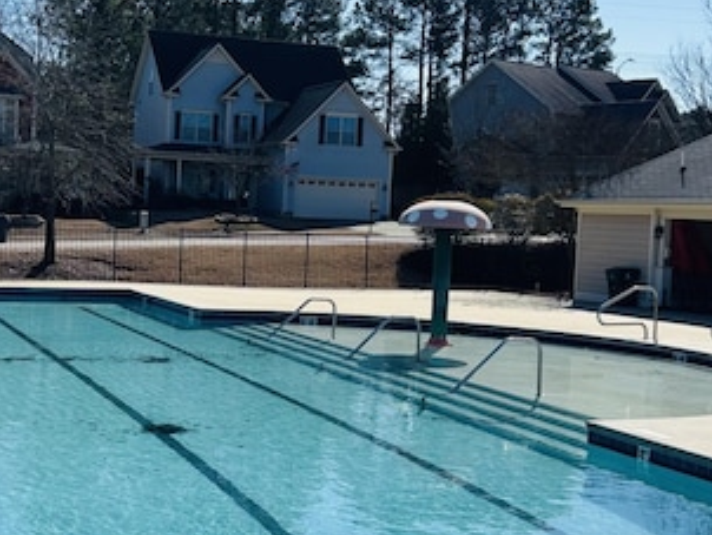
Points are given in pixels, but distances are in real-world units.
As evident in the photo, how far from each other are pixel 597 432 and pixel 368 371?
5.43 meters

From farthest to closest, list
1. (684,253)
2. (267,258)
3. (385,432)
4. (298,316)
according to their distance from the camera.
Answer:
(267,258) > (684,253) > (298,316) > (385,432)

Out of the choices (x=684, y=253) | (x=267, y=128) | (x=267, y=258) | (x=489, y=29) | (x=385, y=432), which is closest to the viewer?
(x=385, y=432)

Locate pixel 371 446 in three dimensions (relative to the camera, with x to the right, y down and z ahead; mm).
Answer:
(136, 1706, 11288)

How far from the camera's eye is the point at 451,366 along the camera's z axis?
16451 mm

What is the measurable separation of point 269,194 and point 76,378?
3299cm

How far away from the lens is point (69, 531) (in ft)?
26.1

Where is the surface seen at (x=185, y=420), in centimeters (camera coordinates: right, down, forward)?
(-176, 158, 1200)

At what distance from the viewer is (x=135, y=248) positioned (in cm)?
3168

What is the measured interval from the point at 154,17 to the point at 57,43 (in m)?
31.9

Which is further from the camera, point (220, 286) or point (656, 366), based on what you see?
point (220, 286)

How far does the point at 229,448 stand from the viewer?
35.5ft

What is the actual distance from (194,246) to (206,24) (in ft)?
98.0

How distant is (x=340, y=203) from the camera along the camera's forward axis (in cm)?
4701

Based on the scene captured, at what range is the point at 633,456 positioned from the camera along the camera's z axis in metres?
10.3

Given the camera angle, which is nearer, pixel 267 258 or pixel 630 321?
pixel 630 321

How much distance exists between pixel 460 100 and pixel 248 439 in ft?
150

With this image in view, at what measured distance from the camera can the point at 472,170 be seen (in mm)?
40127

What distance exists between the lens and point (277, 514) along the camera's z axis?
28.6ft

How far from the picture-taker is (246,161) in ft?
148

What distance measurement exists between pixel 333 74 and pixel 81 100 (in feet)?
74.8

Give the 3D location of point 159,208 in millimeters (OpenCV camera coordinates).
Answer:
(-7527, -2260, 44501)

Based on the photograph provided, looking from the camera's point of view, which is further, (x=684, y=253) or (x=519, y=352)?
(x=684, y=253)
